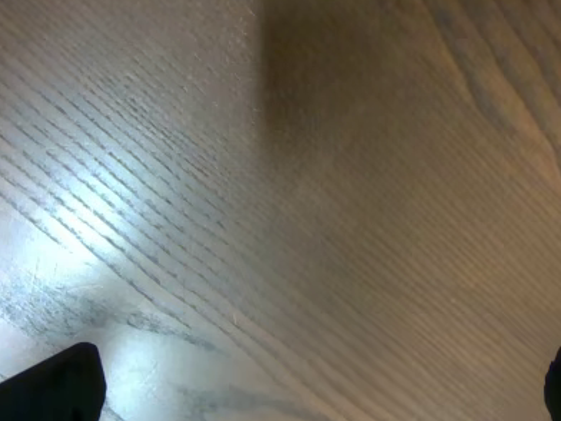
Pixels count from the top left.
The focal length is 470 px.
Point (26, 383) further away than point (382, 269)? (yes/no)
No.
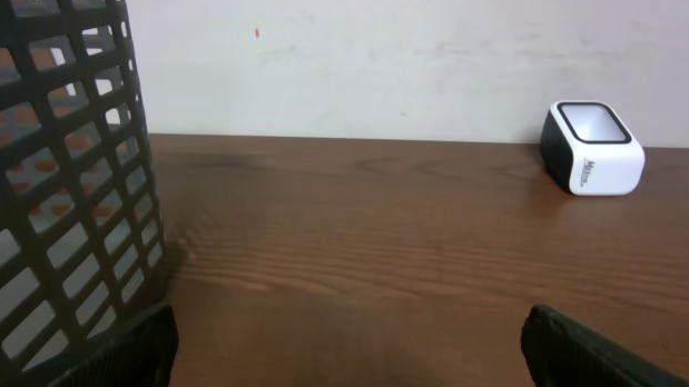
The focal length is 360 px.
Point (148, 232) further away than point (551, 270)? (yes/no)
No.
